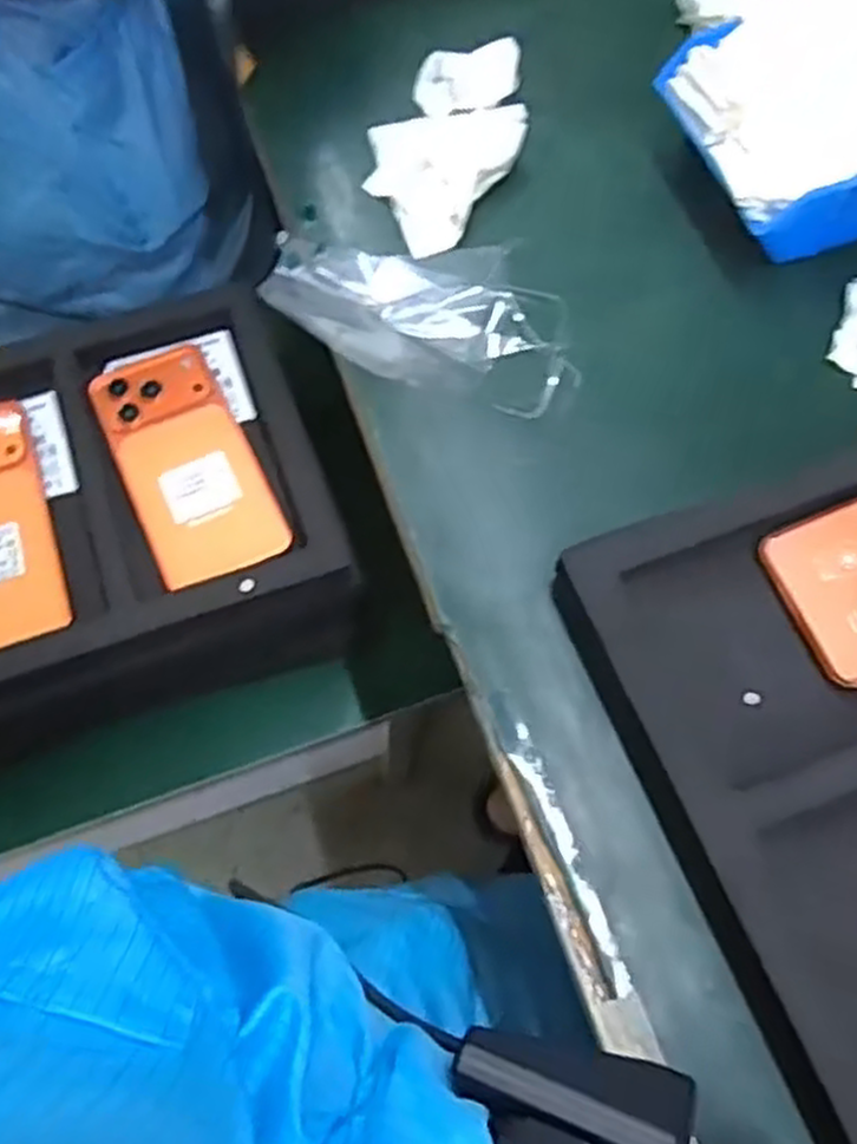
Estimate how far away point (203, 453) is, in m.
0.561
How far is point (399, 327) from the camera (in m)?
0.480
